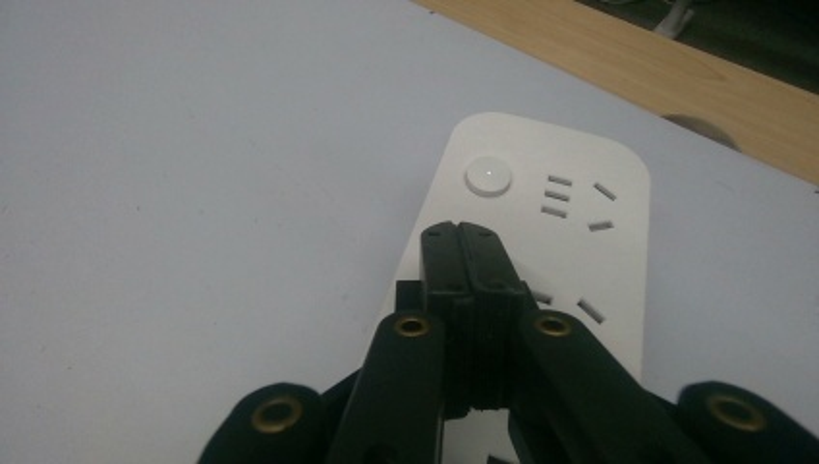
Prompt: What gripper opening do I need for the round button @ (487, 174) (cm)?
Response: 1.4 cm.

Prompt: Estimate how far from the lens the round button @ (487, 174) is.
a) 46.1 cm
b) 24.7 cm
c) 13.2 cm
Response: c

